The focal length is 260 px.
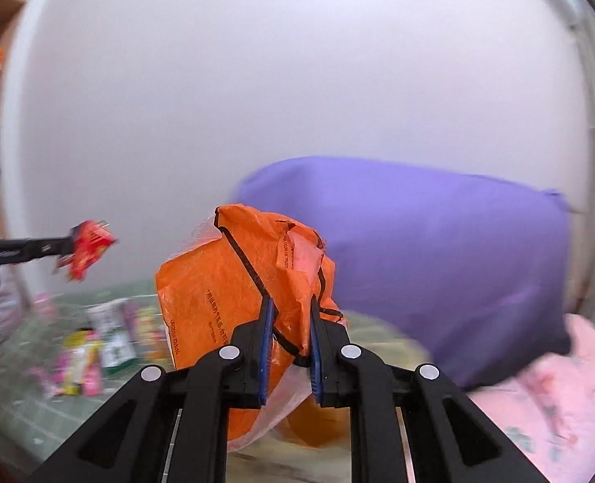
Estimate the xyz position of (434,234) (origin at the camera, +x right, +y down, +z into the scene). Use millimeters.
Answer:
(222, -12, 373)

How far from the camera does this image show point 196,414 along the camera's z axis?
1.95 inches

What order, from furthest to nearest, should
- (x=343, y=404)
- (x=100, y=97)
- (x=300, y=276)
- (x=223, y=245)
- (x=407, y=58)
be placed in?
(x=407, y=58) → (x=100, y=97) → (x=223, y=245) → (x=300, y=276) → (x=343, y=404)

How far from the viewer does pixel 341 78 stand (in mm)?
390

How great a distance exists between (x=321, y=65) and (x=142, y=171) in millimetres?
378

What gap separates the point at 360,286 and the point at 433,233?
150mm

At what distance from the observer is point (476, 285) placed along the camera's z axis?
1.351 ft

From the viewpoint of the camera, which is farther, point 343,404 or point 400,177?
point 400,177

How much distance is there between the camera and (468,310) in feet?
1.383

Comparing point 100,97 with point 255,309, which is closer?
point 255,309

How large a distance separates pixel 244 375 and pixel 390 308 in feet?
1.135

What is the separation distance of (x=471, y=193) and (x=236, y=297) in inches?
19.73

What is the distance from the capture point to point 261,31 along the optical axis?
0.336 meters

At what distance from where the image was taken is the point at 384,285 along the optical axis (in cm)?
36.7

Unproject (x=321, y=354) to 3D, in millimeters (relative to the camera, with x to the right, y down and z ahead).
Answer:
(8, 37, 79)

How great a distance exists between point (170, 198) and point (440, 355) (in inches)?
24.03

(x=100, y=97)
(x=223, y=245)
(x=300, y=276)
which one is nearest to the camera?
(x=300, y=276)

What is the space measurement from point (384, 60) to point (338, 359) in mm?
522

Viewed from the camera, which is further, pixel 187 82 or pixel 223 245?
pixel 187 82

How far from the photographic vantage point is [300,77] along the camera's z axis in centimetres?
38.1

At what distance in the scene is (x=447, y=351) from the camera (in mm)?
429

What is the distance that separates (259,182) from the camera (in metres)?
0.406

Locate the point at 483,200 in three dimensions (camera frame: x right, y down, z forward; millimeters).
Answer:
(391, -85, 428)
